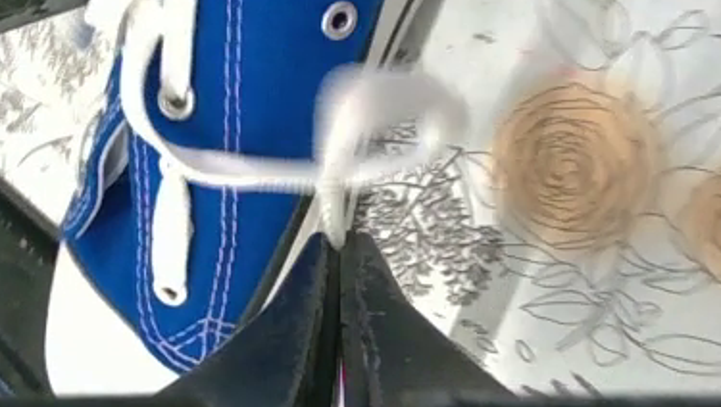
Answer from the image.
From the viewpoint of this photo, point (691, 202) is 0.182 m away.
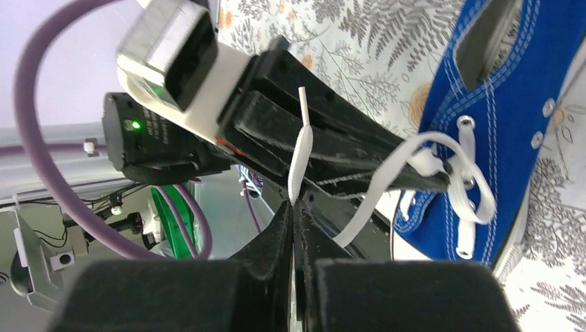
From the viewpoint of this photo, point (152, 25) is 0.126 m away.
